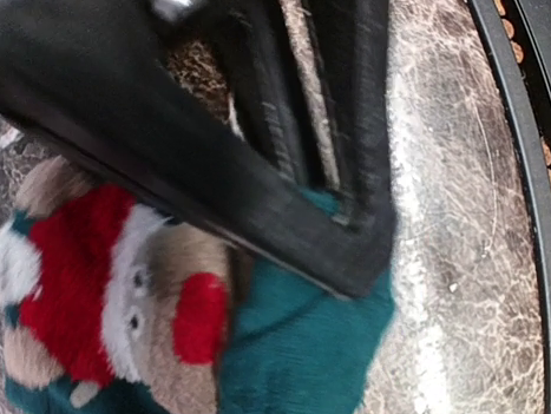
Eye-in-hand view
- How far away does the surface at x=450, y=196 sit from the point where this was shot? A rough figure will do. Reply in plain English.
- The surface at x=450, y=196 sits about 4 inches away.
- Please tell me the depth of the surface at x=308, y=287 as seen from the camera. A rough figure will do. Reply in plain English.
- 3 inches or so.
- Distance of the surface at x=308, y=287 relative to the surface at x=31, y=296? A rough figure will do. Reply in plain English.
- About 3 inches.
